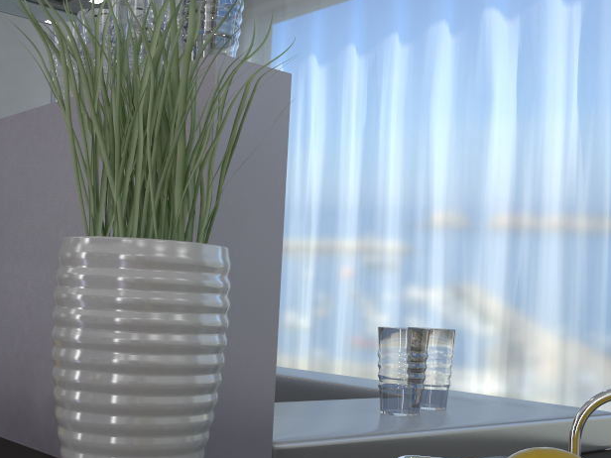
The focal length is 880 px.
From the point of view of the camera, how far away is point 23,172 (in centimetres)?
120

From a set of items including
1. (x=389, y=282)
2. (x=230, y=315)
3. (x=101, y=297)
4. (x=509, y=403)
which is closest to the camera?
(x=101, y=297)

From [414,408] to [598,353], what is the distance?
282cm

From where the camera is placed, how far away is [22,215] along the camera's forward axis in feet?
3.89

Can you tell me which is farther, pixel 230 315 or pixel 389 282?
pixel 389 282

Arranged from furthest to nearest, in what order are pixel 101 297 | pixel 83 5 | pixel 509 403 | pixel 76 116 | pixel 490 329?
1. pixel 490 329
2. pixel 83 5
3. pixel 509 403
4. pixel 76 116
5. pixel 101 297

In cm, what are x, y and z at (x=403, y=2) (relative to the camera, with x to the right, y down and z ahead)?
(52, -120, 474)

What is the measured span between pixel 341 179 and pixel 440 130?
754 millimetres

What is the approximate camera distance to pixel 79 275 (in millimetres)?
690

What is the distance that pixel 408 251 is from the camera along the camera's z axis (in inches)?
179

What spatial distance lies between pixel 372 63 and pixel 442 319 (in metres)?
1.50

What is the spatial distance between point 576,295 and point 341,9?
226 cm

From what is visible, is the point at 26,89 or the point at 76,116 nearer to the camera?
the point at 76,116

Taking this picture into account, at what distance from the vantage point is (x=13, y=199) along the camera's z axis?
121 centimetres

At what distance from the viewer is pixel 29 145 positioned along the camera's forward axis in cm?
119

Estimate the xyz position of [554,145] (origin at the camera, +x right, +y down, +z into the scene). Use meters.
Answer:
(1.12, -0.38, 4.01)

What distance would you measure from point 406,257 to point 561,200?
0.94 m

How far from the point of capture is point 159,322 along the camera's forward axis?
26.8 inches

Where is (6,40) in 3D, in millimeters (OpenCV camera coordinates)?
(-1752, -1105, 5166)

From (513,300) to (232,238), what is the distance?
3336 mm

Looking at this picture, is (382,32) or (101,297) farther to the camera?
(382,32)

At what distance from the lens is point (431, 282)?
14.7 feet

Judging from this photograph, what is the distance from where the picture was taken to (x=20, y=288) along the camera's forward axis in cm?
117
